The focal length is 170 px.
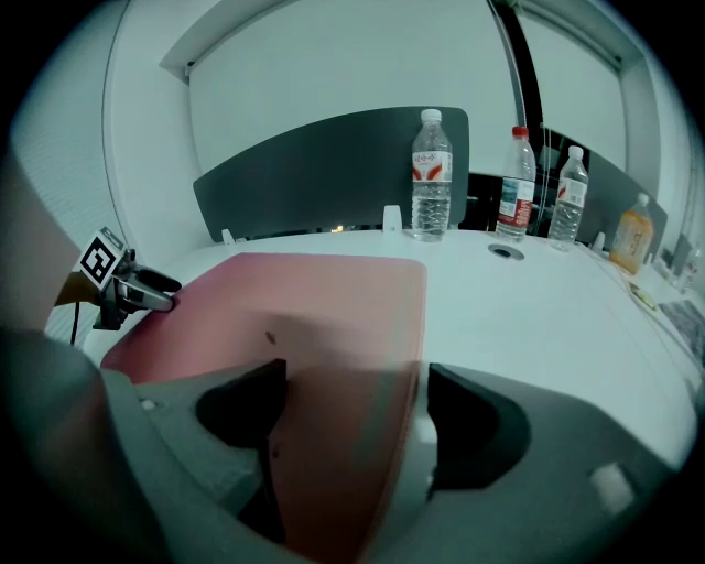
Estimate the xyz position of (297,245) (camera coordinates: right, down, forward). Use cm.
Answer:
(-12.7, -8.2, 36.7)

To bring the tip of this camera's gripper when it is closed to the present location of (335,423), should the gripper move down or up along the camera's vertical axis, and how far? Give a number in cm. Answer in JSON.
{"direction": "down", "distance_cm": 3.1}

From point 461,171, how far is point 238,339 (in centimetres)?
43.8

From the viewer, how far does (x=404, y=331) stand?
135mm

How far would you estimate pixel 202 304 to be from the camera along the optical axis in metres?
0.199

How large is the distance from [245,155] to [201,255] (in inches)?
15.66

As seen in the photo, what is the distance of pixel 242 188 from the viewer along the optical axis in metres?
0.378

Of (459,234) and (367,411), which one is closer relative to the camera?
(367,411)

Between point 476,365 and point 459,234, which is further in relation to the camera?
point 459,234

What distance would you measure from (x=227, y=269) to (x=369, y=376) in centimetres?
25.9

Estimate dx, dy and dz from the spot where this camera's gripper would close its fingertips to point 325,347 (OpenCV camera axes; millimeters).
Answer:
(-16, 1, 23)

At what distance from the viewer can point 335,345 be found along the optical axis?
131mm

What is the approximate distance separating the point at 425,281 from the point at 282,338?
0.170 m

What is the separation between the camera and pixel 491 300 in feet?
0.494

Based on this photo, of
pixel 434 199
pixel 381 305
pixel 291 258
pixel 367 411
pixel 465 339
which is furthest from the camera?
pixel 291 258

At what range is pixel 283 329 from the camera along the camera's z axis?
0.490 ft

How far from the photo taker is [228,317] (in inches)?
6.71

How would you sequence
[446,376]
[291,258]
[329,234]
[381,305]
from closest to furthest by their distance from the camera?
[446,376]
[381,305]
[291,258]
[329,234]

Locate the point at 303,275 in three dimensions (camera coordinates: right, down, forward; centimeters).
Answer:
(-7.2, -0.7, 23.5)

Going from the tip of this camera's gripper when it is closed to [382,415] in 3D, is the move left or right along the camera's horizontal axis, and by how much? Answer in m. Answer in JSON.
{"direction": "right", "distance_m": 0.024}

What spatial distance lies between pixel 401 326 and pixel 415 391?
55mm

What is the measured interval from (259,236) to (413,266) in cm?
46.2

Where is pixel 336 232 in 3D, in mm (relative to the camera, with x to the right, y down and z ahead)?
(-41, -119, 402)

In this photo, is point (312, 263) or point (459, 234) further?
point (459, 234)

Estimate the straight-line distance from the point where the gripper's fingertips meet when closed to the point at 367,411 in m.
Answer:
0.037

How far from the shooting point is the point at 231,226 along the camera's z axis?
1.515ft

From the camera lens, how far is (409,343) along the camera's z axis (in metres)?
0.124
